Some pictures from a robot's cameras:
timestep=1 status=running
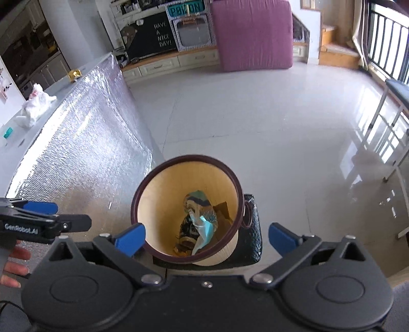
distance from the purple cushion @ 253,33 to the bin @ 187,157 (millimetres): 1565
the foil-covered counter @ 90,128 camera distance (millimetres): 390
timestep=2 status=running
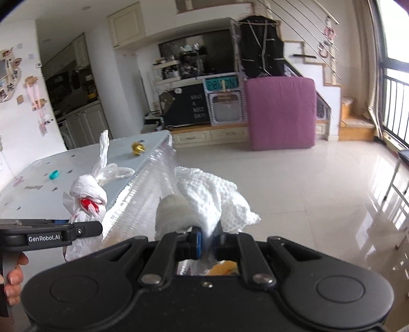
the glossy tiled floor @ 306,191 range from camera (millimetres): 1330
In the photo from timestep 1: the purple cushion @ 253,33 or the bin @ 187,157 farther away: purple cushion
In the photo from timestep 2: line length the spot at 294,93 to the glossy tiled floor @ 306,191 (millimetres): 955
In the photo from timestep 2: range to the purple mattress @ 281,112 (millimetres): 1691
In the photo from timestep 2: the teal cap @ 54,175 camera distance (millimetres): 566
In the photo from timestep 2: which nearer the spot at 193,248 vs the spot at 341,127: spot at 193,248
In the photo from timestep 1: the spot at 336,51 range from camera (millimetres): 1394
